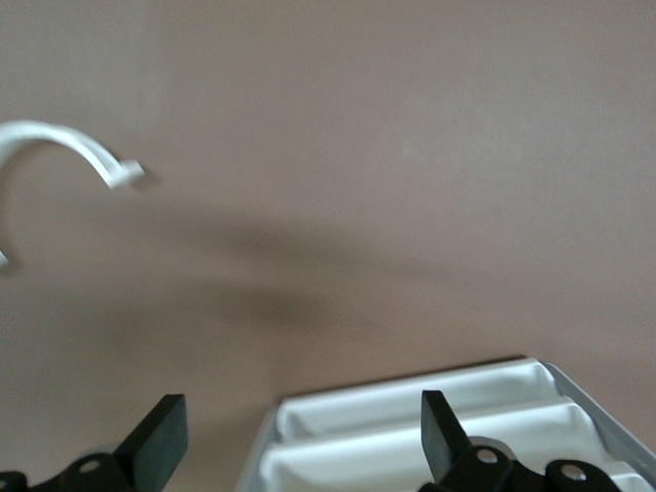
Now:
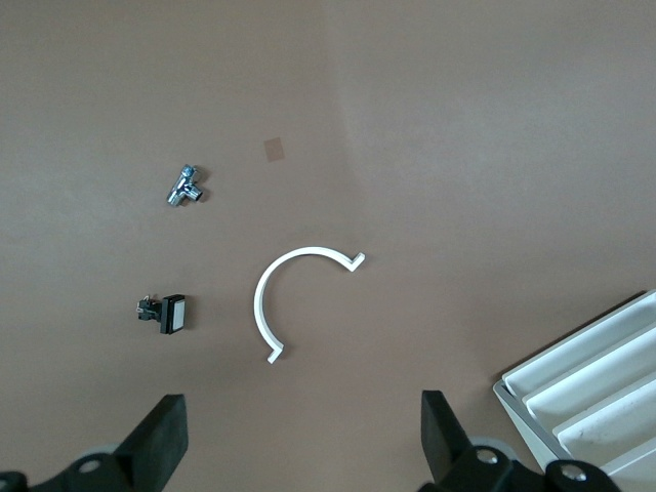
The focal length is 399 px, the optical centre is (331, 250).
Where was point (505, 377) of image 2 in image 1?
[289, 404]
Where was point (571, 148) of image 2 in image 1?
[500, 110]
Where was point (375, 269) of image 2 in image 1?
[156, 195]
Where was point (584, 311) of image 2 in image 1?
[434, 354]
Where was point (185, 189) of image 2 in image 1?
out of view
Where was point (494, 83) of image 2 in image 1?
out of view
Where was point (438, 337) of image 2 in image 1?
[220, 320]
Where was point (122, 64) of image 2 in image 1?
out of view
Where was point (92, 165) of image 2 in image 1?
out of view
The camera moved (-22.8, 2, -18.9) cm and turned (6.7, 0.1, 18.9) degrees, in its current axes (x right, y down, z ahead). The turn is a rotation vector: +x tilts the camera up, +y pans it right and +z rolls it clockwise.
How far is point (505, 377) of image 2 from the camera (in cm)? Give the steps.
Same point in image 1: (289, 404)
Lens distortion: small
With the camera's turn undone = (289, 404) rotated by (-6.7, -0.1, -18.9) degrees = (349, 465)
Shift in x = 349 - 505 = -156 px
Pixels from centre = 349 - 331 = 18 px
Depth = (focal length · move right - pixels from centre · move ahead) / shift = (399 · (-22.8) - 18 · (-18.9)) / (-156) = (-9097.2 - (-340.2)) / (-156) = -8757 / (-156) = 56.1 cm
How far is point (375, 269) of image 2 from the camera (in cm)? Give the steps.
Same point in image 1: (156, 195)
Lens distortion: small
With the camera's turn undone = (156, 195) rotated by (-6.7, -0.1, -18.9) degrees = (155, 301)
Shift in x = 155 - 375 = -220 px
Pixels from centre = 155 - 331 = -176 px
Depth = (focal length · move right - pixels from centre · move ahead) / shift = (399 · (-22.8) - (-176) · (-18.9)) / (-220) = (-9097.2 - 3326.4) / (-220) = -12423.6 / (-220) = 56.5 cm
